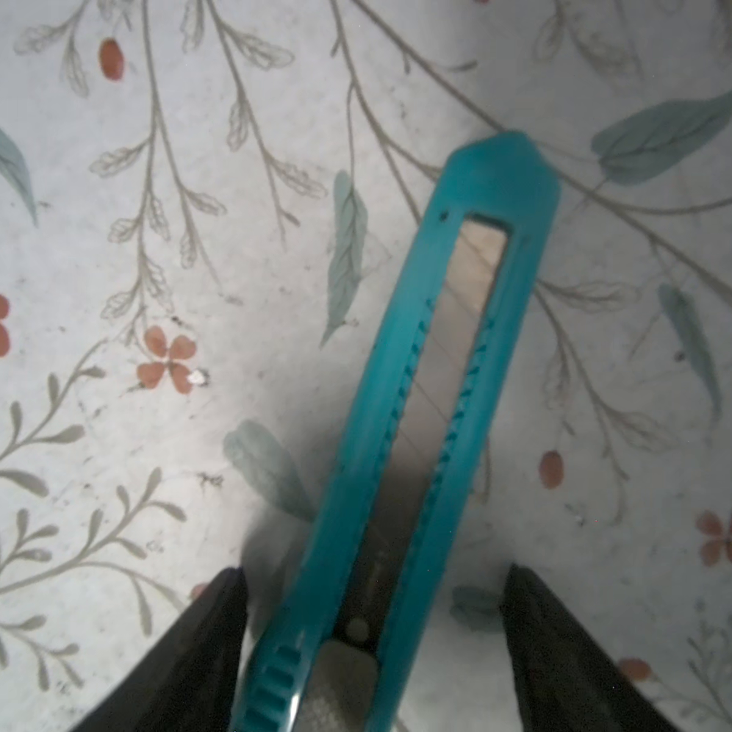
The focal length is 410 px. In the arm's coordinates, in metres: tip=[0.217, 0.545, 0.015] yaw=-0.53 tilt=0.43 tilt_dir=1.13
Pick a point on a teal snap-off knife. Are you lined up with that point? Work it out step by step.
Teal snap-off knife: pixel (458, 355)
Spot straight below the gripper: (373, 591)
Offset right in the image: about 0.019 m
Offset up in the image: about 0.051 m
Image right, in the arm's axes = (cos(yaw), sin(yaw)) = (cos(-0.53), sin(-0.53)) = (0.863, -0.506)
Image up, in the arm's axes = (-sin(yaw), cos(yaw)) = (0.506, 0.863)
Move = offset right * image right + offset up * image up = 0.019 * (0.863, -0.506) + 0.051 * (0.506, 0.863) = (0.042, 0.034) m
Target = tip + move = (0.217, 0.545) + (0.042, 0.034) = (0.259, 0.579) m
Distance to move = sqrt(0.042^2 + 0.034^2) = 0.054 m
Lined up (within 0.02 m)? 0.054 >= 0.02, so no
